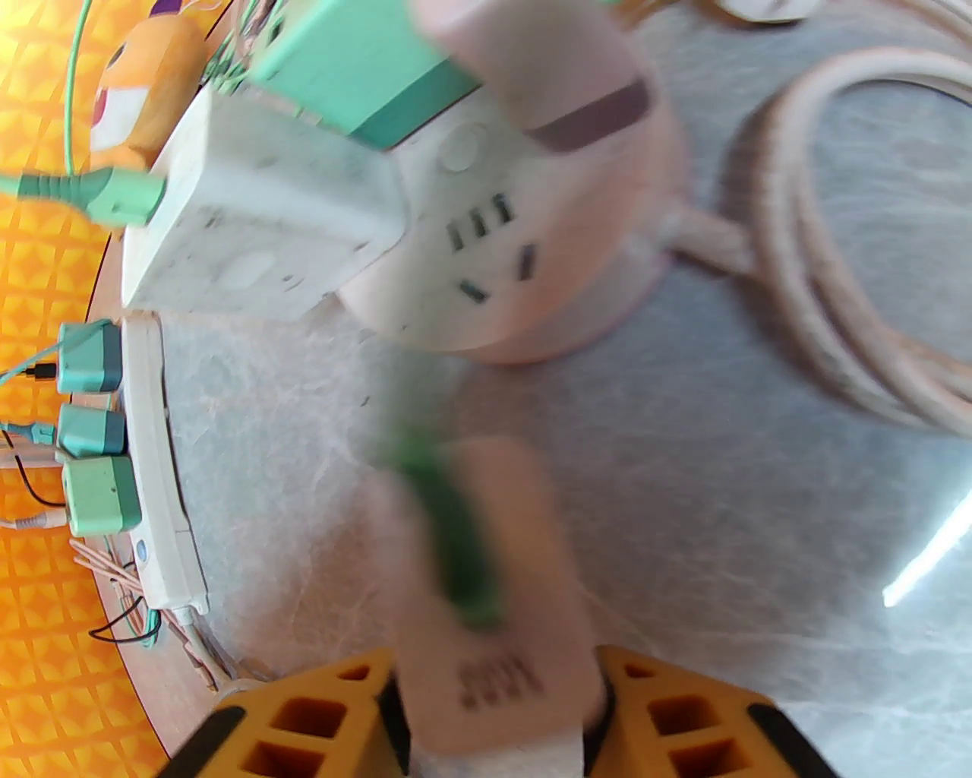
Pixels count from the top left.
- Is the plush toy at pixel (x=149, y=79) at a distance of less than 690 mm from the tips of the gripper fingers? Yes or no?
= Yes
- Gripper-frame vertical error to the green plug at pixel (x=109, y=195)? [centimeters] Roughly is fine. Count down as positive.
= -9
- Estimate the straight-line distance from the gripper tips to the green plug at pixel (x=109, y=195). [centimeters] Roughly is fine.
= 12
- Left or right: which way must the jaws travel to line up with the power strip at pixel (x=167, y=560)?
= left
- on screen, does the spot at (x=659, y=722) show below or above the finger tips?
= Below
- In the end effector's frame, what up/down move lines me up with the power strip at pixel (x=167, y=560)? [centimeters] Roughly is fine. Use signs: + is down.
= 10
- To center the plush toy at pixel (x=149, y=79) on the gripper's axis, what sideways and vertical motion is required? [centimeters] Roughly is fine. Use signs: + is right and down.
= [-21, -18]
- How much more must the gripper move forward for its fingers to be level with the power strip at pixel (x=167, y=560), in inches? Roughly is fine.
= 4
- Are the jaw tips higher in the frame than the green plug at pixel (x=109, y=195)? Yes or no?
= No
